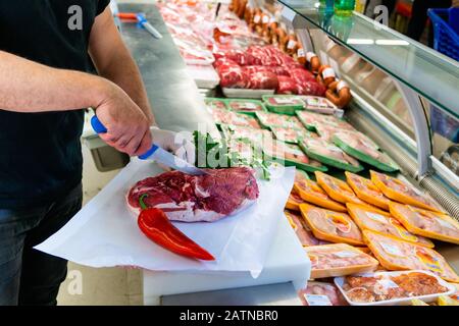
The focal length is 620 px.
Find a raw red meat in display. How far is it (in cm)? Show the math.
Position in the image: (197, 194)
Opposite edges: (128, 198), (258, 191)
Span in the image = √((258 - 128)² + (198 - 191)²) = 130 px
Actual span ≈ 24.0 cm
Depth = focal length · actual span / span in the image = 620 · 24.0 / 130 = 114.5 cm
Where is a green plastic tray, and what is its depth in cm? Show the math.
Position in the image: (367, 157)
Opposite edges: (334, 142), (398, 169)
Span in the image = √((398 - 334)² + (169 - 142)²) = 69 px
Actual span ≈ 18.8 cm
Depth = focal length · actual span / span in the image = 620 · 18.8 / 69 = 168.9 cm
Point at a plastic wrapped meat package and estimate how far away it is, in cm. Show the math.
Position in the image: (392, 287)
Opposite edges: (340, 289), (452, 286)
Span in the image = √((452 - 340)² + (289 - 286)²) = 112 px
Actual span ≈ 22.8 cm
Depth = focal length · actual span / span in the image = 620 · 22.8 / 112 = 126.2 cm
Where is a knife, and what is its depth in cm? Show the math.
Position in the image: (157, 154)
Opposite edges: (91, 122), (207, 173)
Span in the image = √((207 - 91)² + (173 - 122)²) = 127 px
Actual span ≈ 23.0 cm
Depth = focal length · actual span / span in the image = 620 · 23.0 / 127 = 112.3 cm
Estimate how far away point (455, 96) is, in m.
1.071
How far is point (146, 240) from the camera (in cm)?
104.7
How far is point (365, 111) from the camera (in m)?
1.923
